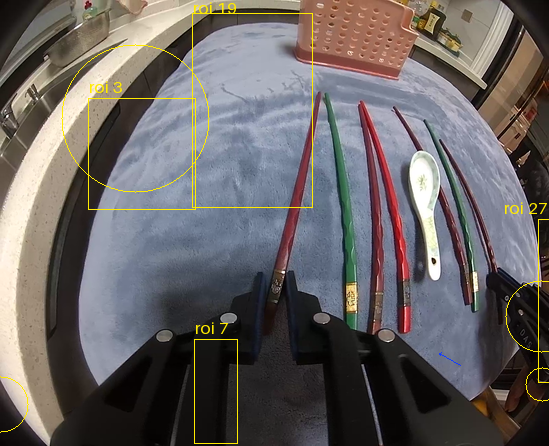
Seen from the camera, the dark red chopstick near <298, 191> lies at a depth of 0.15 m.
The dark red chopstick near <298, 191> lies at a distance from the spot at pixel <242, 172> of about 0.04 m.
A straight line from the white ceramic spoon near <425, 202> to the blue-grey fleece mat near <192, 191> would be 0.19 m long.
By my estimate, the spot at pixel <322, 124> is 0.18 m from the camera.
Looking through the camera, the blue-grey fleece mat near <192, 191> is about 0.14 m away.
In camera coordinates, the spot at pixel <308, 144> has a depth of 0.17 m.
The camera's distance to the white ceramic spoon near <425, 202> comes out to 0.15 m.
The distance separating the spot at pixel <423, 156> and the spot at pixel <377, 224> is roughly 0.09 m.
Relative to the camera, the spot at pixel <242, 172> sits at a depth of 0.15 m.
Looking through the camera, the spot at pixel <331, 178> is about 0.16 m away.
